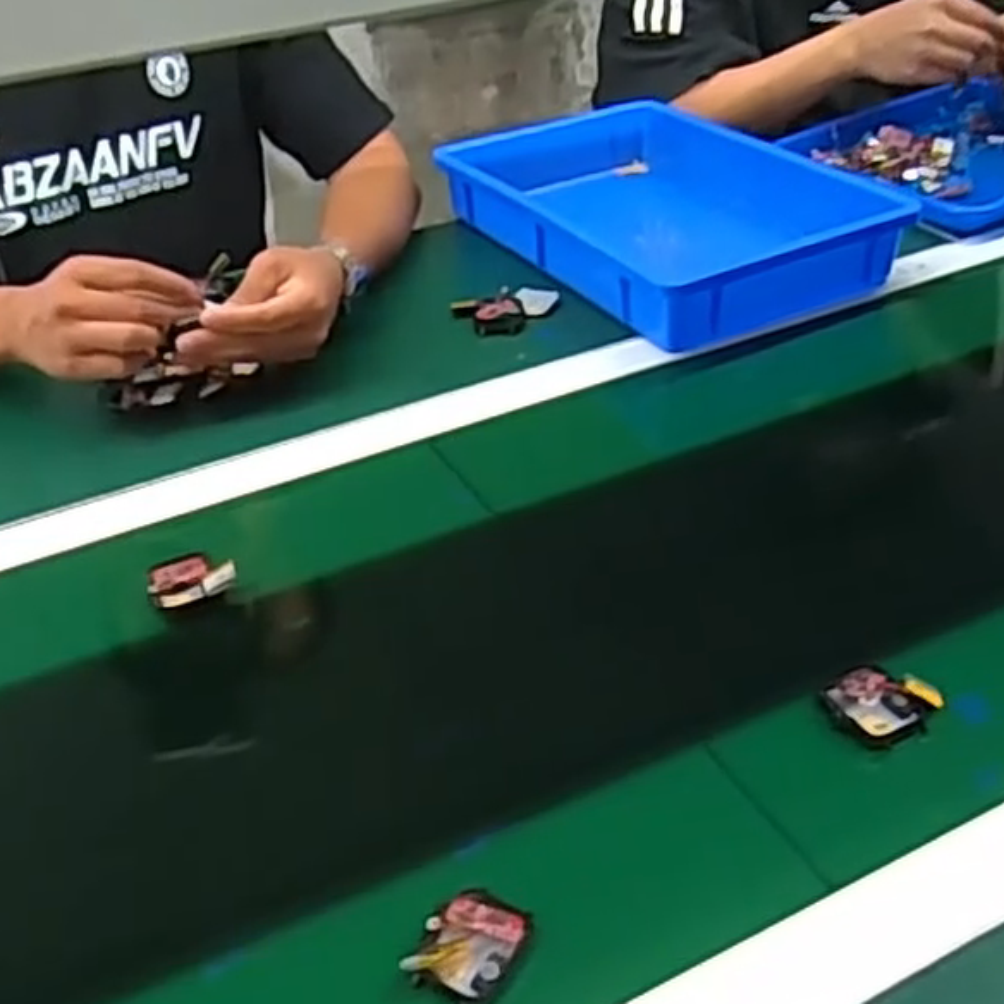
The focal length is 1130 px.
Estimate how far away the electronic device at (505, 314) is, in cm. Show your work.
Edges: (454, 317), (558, 291)
Real size ~ 8.4 cm
Apparent size = sqrt((558 - 454)**2 + (317 - 291)**2) = 107 px
Distance from the camera = focal length * real size / apparent size = 1130 * 8.4 / 107 = 88.7 cm
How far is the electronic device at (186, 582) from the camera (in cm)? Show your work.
Edges: (147, 593), (235, 564)
Real size ~ 5.2 cm
Apparent size = sqrt((235 - 147)**2 + (593 - 564)**2) = 93 px
Distance from the camera = focal length * real size / apparent size = 1130 * 5.2 / 93 = 63.2 cm
